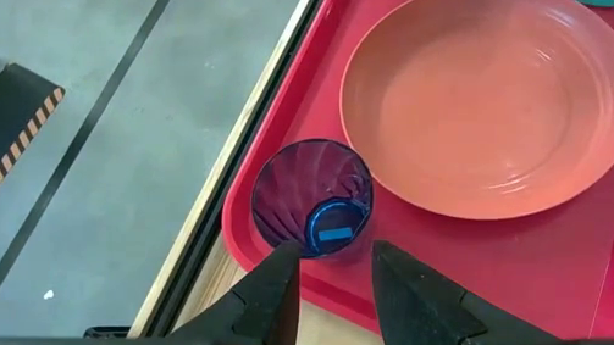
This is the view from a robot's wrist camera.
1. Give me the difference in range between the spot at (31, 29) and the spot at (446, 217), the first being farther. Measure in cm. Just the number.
176
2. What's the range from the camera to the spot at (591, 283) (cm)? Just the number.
31
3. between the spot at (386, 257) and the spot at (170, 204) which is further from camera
spot at (170, 204)
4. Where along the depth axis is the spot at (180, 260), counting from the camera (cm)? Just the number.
41
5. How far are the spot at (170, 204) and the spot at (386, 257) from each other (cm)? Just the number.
147
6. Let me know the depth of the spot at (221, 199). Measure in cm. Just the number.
42
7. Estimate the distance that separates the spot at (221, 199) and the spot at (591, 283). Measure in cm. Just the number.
34
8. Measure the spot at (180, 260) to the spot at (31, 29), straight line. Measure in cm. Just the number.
234
